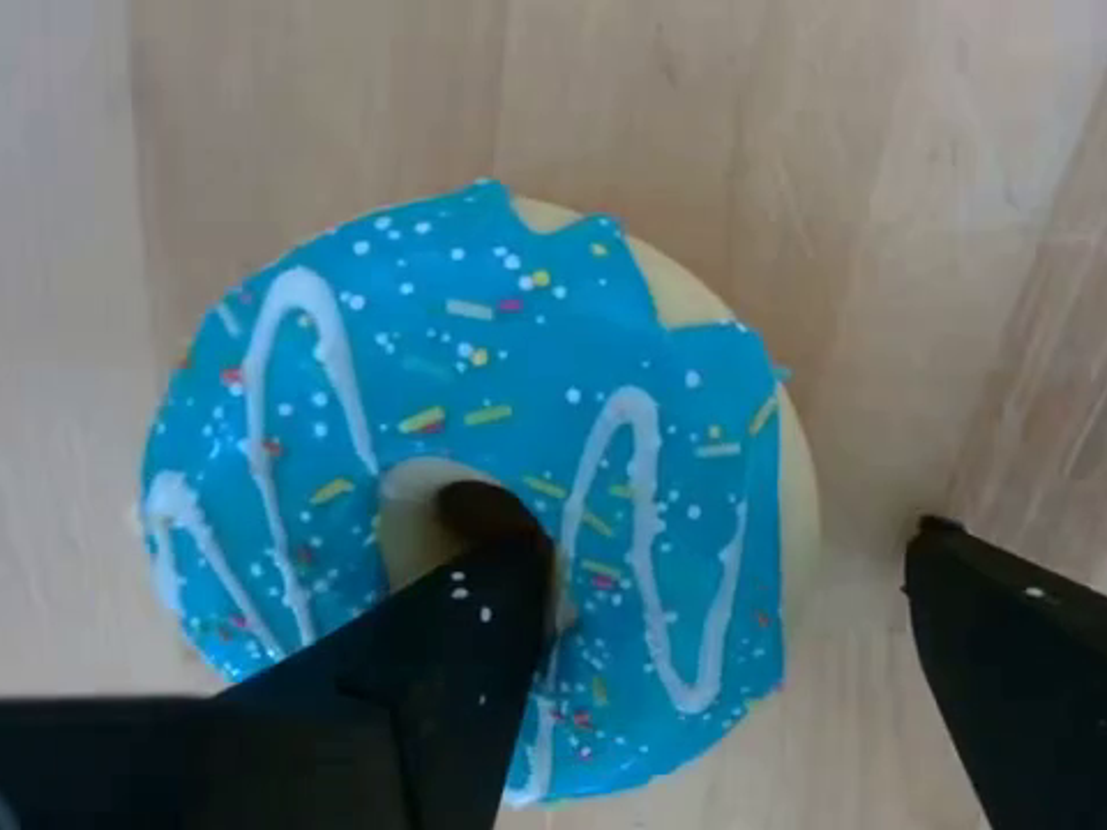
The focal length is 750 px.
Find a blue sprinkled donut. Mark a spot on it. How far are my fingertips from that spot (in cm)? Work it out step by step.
Where the fingertips would meet: at (725, 547), depth ≈ 10.9 cm
Blue sprinkled donut: at (469, 453), depth ≈ 7.7 cm
Ahead = object depth - fingertip depth = 7.7 - 10.9 = -3.2 cm
Right of the fingertips ≈ -3.0 cm
Down from the fingertips ≈ -1.5 cm
Straight-line distance = √(ahead² + right² + down²) = √((-3.2)² + (-3.0)² + (-1.5)²) = 4.6 cm
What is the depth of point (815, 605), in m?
0.108
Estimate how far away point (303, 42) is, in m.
0.081
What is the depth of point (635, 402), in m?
0.075
